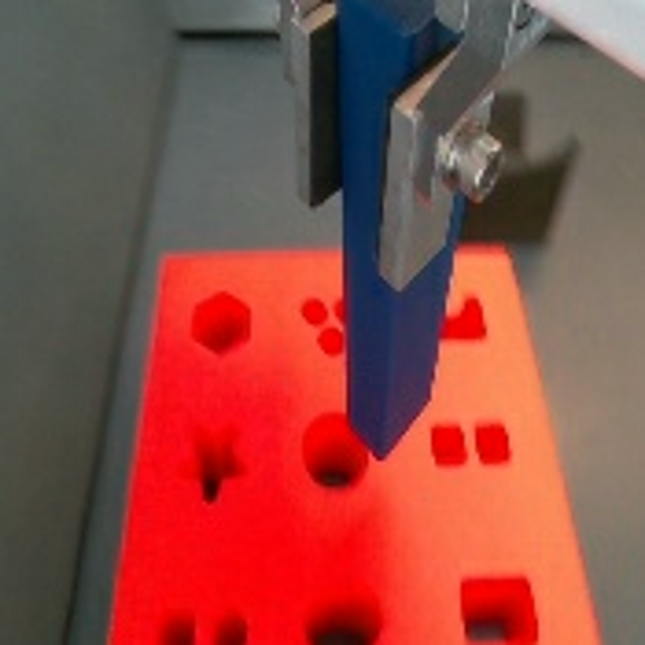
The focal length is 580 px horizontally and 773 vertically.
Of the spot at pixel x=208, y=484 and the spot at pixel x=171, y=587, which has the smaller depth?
The spot at pixel x=171, y=587.

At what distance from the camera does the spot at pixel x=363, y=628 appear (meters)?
Approx. 0.297 m.

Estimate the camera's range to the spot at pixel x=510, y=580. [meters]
Approx. 0.284 m.

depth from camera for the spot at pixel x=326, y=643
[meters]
Approx. 0.303 m.

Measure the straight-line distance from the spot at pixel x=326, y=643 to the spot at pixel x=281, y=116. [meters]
Approx. 0.359 m.

